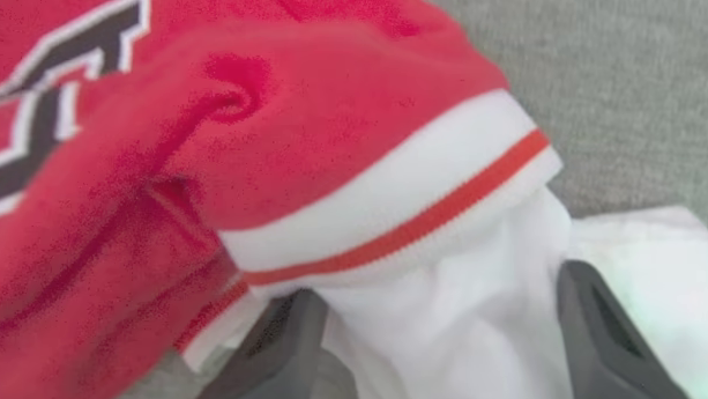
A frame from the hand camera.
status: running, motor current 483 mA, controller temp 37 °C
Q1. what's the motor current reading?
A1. the motor current is 483 mA.

Q2. Ranking the spot at <650, 184> and the spot at <448, 290> by distance from the camera, which comes out farther?
A2. the spot at <650, 184>

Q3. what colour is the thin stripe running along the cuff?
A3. red

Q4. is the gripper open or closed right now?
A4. it's open, with its two fingers well apart.

Q5. Say how far the garment @ <35, 54> is from the spot at <389, 322>. Give it in centimetres. Round it.
A5. about 10 cm

Q6. How far is the spot at <479, 145> to the spot at <650, 184>, in centimetres? Round it.
A6. about 6 cm

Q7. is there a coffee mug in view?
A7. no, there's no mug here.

